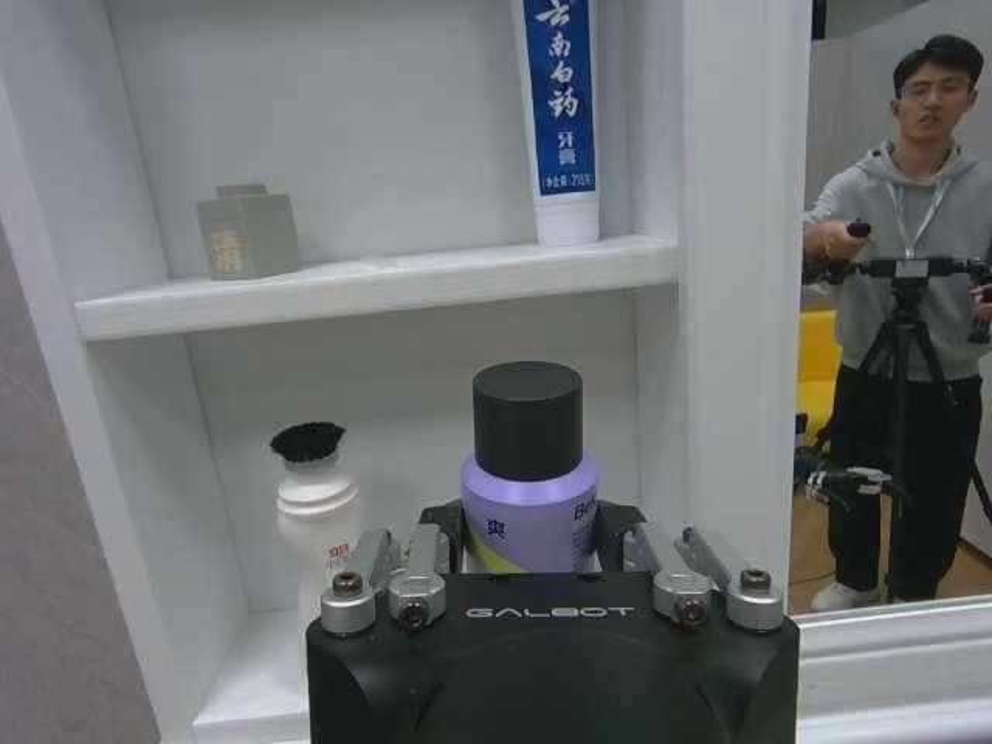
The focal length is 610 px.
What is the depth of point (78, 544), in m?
0.399
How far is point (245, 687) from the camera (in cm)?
34.1
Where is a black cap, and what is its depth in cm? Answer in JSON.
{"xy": [527, 422], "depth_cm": 17.0}
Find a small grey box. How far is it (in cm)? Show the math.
Position in the image: (250, 233)
Edges: (202, 238), (294, 224)
Size in pixels = √((294 - 202)² + (238 - 224)²) = 93 px
Real size ≈ 4.3 cm
Depth = focal length · real size / size in pixels = 610 · 4.3 / 93 = 28.2 cm
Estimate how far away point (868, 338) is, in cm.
128.0
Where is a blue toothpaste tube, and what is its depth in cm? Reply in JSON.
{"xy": [558, 113], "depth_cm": 28.6}
